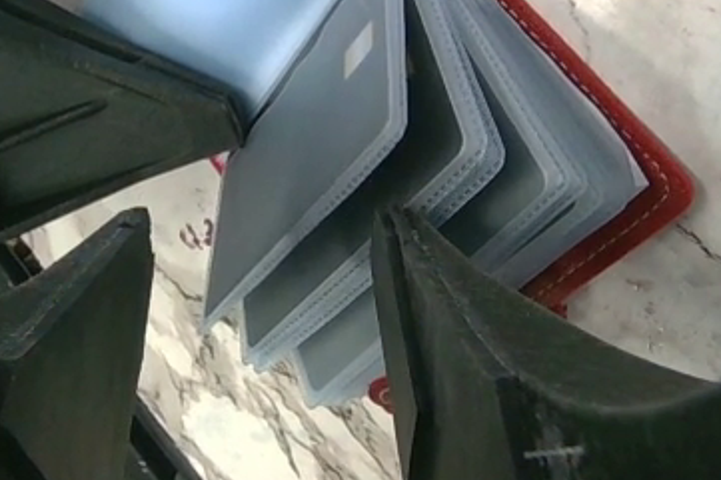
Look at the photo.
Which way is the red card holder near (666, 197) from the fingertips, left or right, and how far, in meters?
Right: 0.078 meters
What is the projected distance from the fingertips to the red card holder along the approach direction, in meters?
0.006 meters
